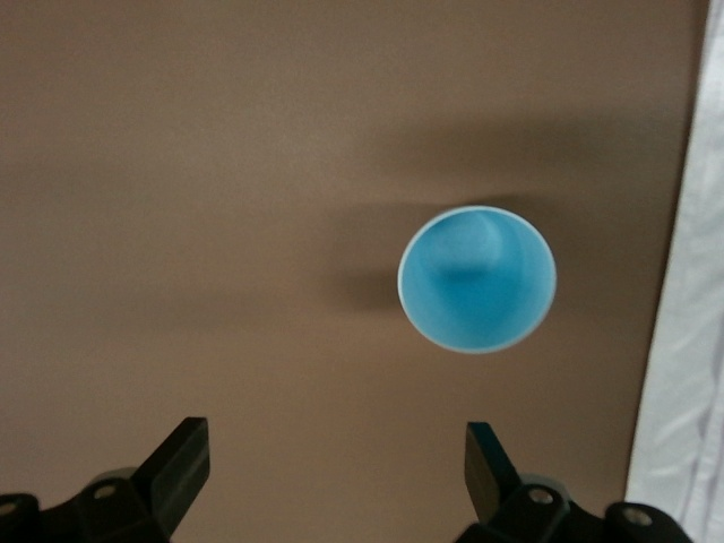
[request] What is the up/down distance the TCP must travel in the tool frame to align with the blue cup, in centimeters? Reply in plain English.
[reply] Move 5.0 centimeters up.
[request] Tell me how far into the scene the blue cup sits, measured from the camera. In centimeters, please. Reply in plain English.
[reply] It's about 30.0 centimeters away.
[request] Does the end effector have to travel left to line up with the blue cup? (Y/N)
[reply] N
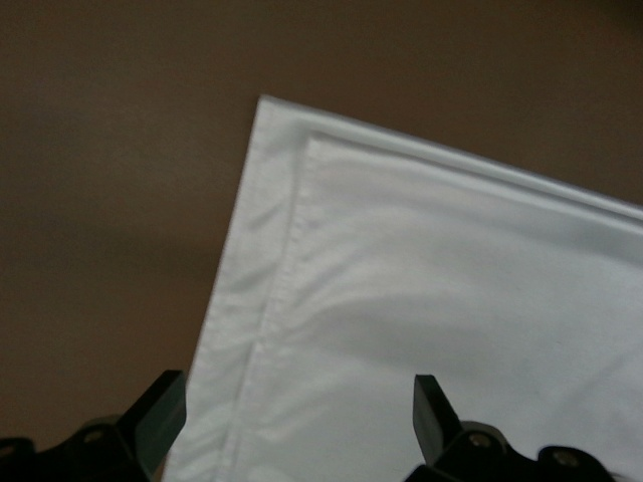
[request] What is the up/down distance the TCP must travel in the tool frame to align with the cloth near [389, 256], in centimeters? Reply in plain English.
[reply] Move 4.0 centimeters up.
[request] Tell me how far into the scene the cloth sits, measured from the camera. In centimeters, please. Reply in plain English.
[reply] It's about 31.2 centimeters away.
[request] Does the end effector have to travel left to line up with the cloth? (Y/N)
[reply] N
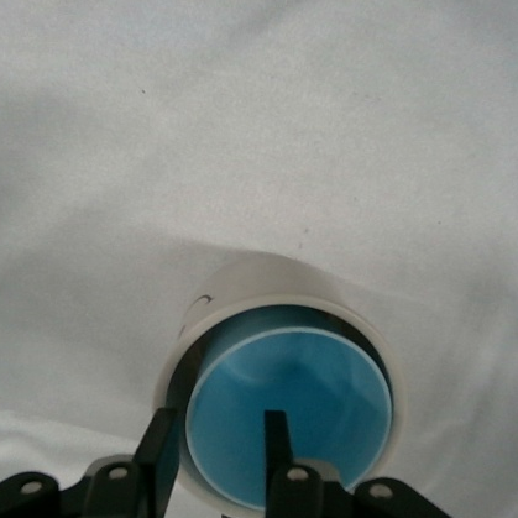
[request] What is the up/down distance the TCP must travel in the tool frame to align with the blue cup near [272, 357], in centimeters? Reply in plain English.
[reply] Move 1.2 centimeters up.
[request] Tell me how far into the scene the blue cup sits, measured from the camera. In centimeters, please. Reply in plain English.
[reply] It's about 24.0 centimeters away.
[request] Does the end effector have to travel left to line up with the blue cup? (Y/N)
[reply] N
